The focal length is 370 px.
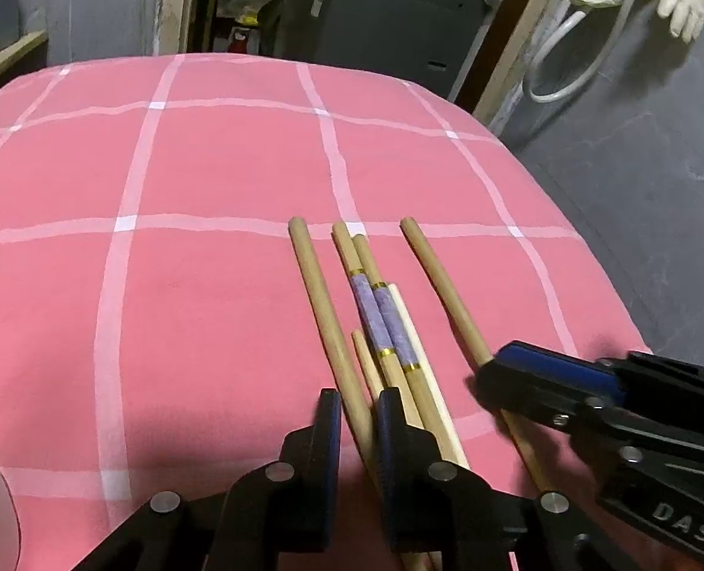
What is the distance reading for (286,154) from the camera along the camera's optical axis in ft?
0.629

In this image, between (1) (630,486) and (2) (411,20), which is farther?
(2) (411,20)

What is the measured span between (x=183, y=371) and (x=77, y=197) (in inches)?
3.99

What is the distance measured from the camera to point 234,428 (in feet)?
0.346

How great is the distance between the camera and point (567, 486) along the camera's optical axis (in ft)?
0.397

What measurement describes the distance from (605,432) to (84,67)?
0.401m

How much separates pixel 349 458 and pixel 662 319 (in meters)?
0.723

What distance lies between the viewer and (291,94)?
23.6 centimetres

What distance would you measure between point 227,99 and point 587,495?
295 millimetres

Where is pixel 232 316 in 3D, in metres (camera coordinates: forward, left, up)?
(0.128, 0.043, -0.011)

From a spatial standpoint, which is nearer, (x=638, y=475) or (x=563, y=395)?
(x=638, y=475)

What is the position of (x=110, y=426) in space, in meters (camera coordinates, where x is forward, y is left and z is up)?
(0.091, 0.075, -0.043)

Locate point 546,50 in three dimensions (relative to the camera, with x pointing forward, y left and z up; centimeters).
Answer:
(51.3, -35.6, 43.9)

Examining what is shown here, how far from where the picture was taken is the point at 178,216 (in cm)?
14.5

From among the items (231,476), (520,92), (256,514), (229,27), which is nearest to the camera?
(256,514)

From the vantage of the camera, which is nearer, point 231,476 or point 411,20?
point 231,476

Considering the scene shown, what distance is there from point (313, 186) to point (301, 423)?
0.119 m

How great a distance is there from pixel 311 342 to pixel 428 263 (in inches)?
2.82

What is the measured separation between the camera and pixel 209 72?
229mm

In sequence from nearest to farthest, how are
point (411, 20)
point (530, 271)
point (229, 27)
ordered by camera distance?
1. point (530, 271)
2. point (411, 20)
3. point (229, 27)

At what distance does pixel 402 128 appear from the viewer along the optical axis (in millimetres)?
250

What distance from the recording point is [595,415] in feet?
0.306

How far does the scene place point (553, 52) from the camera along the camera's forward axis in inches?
24.44
